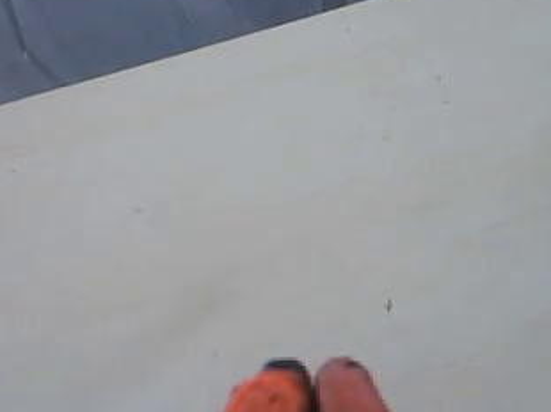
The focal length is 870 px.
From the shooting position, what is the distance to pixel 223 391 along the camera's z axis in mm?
457

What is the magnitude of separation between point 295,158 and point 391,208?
7.3 centimetres

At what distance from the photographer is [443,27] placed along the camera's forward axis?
22.84 inches

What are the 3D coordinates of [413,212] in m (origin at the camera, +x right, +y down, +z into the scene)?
(0.079, 0.004, 0.496)

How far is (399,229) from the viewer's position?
1.615 feet

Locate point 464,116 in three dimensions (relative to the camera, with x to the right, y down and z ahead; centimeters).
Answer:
(11.6, -5.5, 53.1)

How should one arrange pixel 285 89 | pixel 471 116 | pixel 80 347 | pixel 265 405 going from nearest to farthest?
pixel 265 405, pixel 80 347, pixel 471 116, pixel 285 89

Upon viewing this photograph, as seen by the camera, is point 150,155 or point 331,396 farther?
point 150,155

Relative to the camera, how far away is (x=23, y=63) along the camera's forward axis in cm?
74.8

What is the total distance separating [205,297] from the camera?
0.493 metres

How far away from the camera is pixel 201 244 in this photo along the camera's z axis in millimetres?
516

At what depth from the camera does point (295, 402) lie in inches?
3.95

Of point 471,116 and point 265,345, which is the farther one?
point 471,116

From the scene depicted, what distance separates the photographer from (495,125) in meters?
0.522

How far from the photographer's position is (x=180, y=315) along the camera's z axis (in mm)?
489

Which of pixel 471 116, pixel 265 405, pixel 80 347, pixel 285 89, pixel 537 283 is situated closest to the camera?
pixel 265 405

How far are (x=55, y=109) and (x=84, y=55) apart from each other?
161 millimetres

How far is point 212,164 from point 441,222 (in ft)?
0.496

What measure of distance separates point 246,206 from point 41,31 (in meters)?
0.308

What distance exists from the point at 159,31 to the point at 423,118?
0.316 metres

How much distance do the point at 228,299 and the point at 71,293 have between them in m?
0.095

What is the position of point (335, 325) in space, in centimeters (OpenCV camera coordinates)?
(3.2, 6.4, 46.5)

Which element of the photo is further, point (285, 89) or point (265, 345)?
point (285, 89)
